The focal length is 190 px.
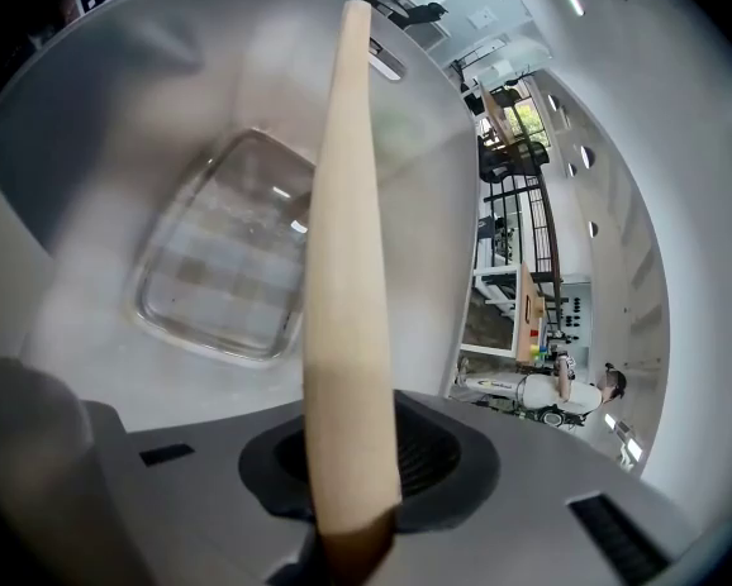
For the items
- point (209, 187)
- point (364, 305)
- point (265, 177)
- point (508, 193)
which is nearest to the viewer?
point (364, 305)

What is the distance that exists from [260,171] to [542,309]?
8.783ft

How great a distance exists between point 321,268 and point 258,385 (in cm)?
24.5

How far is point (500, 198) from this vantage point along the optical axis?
2314 mm

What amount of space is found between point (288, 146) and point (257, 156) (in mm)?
49

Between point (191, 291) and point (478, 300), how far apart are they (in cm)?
282.0

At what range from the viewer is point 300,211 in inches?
9.97

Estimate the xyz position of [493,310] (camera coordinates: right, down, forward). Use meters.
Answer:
(2.011, 0.280, 2.675)

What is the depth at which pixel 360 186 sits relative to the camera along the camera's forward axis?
0.075m

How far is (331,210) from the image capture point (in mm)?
71

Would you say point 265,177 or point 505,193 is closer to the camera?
point 265,177

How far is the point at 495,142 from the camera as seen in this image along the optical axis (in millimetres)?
1792

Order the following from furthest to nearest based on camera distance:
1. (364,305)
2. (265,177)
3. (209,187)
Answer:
(265,177), (209,187), (364,305)

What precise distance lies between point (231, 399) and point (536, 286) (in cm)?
257.1

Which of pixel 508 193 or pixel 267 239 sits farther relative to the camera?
pixel 508 193

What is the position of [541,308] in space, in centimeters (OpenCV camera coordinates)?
(201.4, 17.2, 172.1)

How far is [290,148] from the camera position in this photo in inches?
9.27

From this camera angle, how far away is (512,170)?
1.764 m

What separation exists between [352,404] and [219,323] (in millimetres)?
223

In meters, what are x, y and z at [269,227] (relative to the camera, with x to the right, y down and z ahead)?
(-0.128, -0.087, 0.229)

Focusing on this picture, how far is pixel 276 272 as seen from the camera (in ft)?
0.778

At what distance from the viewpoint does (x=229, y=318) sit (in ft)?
0.668

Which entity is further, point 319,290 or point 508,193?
point 508,193
